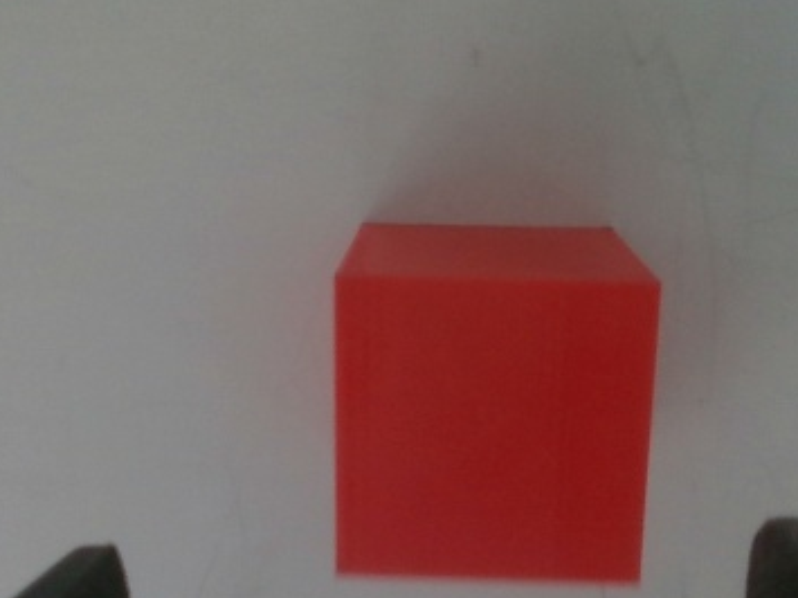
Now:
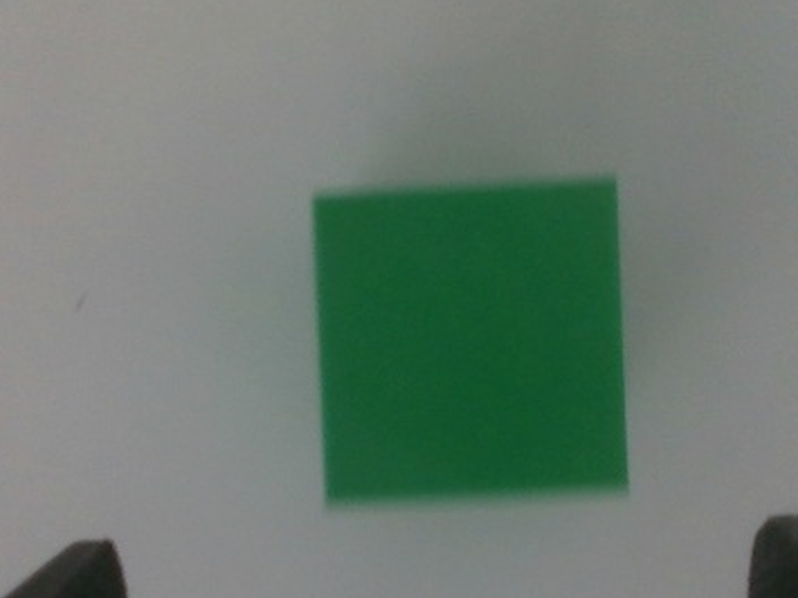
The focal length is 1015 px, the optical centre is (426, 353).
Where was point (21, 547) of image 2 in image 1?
out of view
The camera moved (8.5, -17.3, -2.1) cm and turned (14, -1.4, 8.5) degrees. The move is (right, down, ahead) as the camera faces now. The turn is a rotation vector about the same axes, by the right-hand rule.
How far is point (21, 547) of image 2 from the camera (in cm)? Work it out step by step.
Match in image 1: out of view, so can't triangulate
Depth ~ 21.5 cm
